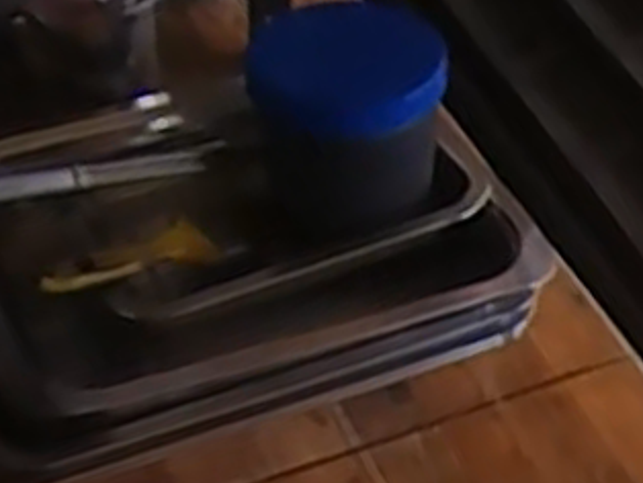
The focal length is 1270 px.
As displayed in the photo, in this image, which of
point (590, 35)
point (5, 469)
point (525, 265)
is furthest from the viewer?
point (590, 35)

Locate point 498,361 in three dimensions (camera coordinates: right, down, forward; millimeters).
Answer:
(112, 75, 791)

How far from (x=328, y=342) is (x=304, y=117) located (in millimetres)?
134

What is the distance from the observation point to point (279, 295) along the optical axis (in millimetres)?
786

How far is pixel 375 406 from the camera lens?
0.774 m

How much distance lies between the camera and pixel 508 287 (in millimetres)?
737

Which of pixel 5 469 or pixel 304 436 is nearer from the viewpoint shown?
pixel 5 469

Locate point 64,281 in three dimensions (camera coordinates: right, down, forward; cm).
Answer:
(-14.4, 2.3, 72.1)

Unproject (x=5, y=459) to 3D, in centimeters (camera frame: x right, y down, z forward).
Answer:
(-16.6, 11.4, 66.9)

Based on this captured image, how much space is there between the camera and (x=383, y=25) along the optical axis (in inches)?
29.85

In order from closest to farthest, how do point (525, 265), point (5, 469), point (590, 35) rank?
point (5, 469) → point (525, 265) → point (590, 35)

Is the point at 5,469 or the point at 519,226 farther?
the point at 519,226

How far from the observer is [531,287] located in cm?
74.0

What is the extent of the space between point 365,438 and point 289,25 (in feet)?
0.832

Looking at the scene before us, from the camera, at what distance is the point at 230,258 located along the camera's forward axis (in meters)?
0.784

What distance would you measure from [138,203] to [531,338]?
27.2 centimetres

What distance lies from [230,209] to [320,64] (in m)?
0.160

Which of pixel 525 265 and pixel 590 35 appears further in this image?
pixel 590 35

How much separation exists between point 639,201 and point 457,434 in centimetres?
35.4

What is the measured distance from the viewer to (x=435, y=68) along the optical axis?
75.0 centimetres

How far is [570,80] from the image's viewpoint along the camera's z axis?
3.958ft

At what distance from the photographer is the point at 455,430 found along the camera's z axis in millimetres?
777

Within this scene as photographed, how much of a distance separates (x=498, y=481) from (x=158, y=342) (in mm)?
227
